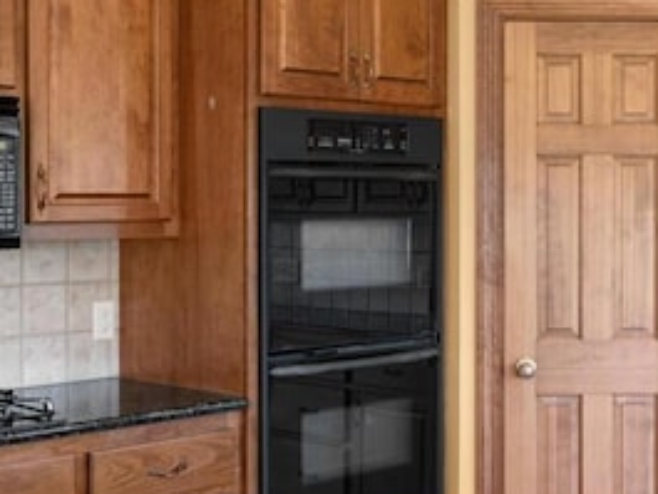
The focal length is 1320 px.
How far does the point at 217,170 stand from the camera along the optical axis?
3.77 metres

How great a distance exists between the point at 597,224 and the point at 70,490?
6.07ft

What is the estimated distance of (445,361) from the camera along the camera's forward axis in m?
4.22

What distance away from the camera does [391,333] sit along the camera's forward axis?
4.05m

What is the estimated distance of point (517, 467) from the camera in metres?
4.18

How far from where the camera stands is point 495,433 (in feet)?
13.7

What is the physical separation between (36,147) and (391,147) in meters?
1.06

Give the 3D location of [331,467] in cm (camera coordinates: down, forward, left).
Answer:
(65, 389, -1)

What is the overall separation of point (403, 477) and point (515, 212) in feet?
2.97

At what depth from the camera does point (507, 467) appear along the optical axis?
418cm

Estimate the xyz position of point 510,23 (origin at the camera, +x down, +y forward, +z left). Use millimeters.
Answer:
(-707, 4182, -575)

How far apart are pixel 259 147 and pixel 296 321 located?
506 millimetres

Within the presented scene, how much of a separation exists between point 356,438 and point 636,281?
3.39 ft

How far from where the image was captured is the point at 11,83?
3.49 m

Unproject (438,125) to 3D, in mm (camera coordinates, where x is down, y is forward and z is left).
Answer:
(-382, 4164, -345)

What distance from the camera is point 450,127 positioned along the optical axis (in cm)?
420

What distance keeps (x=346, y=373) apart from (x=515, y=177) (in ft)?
2.75

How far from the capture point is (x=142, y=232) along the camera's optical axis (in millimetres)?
3805
